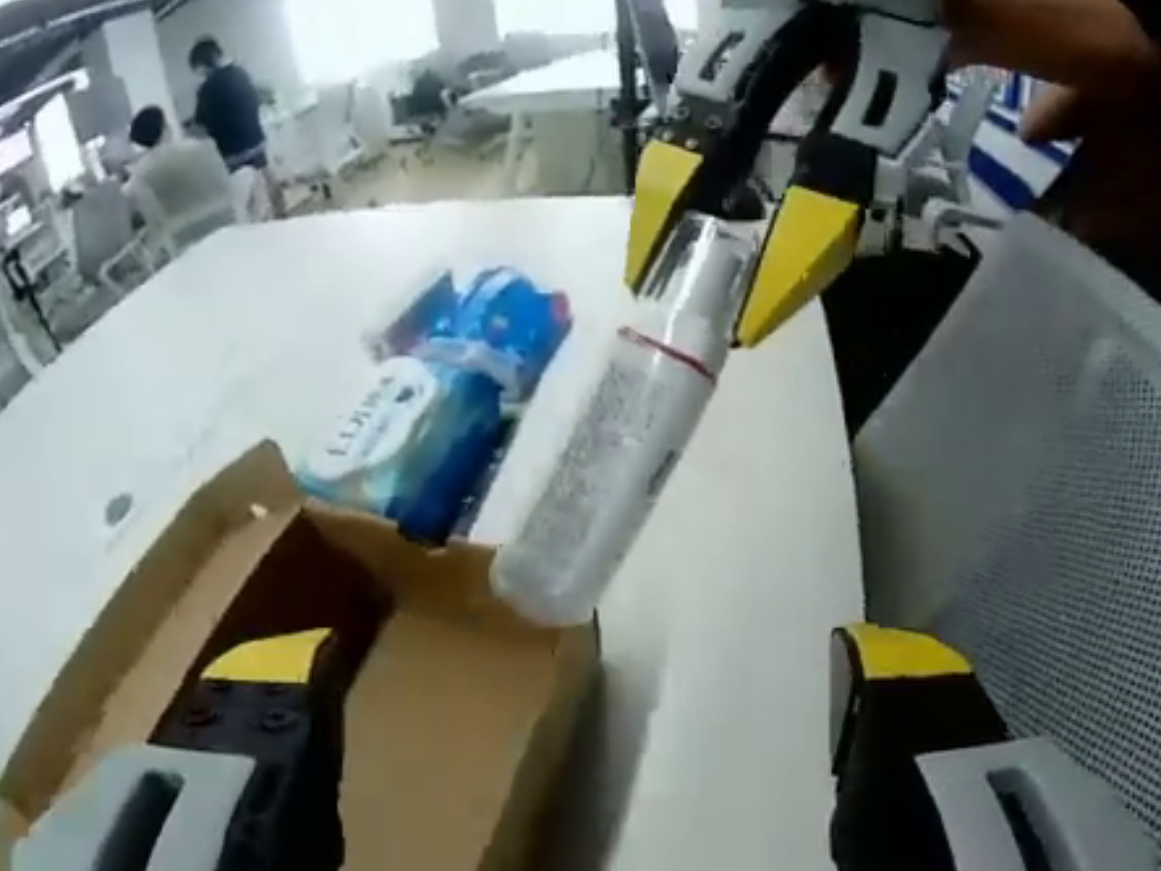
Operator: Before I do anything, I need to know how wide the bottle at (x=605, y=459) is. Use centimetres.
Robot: 2.7 centimetres
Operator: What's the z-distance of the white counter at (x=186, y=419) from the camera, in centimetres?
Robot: 47.5 centimetres
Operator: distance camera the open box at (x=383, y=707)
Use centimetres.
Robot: 25.1 centimetres
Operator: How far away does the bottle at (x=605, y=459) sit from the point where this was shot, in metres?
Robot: 0.139 metres
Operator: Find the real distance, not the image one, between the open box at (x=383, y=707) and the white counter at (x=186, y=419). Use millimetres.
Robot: 402 millimetres
